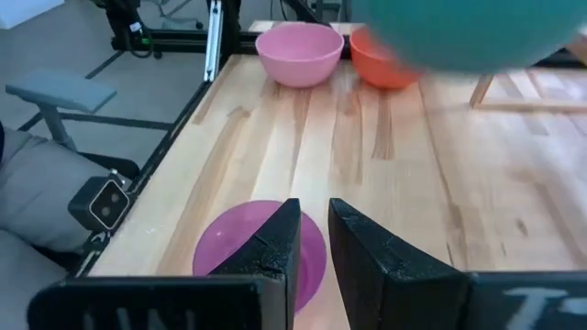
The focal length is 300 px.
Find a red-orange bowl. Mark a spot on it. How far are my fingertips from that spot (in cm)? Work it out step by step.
Where the fingertips would meet: pixel (319, 214), depth: about 10.9 cm
Red-orange bowl: pixel (383, 72), depth: about 47.4 cm
Ahead = object depth - fingertip depth = 47.4 - 10.9 = 36.5 cm
Right of the fingertips: about 13.7 cm
Down from the fingertips: about -16.3 cm
Distance = sqrt(ahead^2 + right^2 + down^2) = sqrt(36.5^2 + 13.7^2 + (-16.3)^2) = 42.3 cm
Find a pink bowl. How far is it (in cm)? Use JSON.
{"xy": [298, 46], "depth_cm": 56.8}
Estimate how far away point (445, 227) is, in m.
0.326
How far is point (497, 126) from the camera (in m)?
0.440
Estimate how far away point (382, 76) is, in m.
0.480
